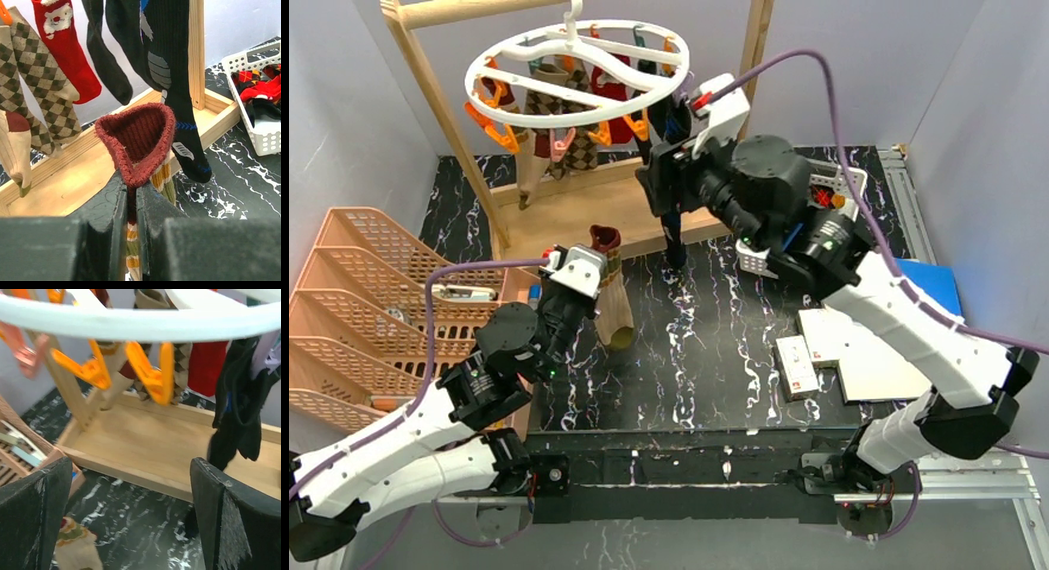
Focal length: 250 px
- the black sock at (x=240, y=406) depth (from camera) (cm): 28.8
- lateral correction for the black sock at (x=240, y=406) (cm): right by 12.0
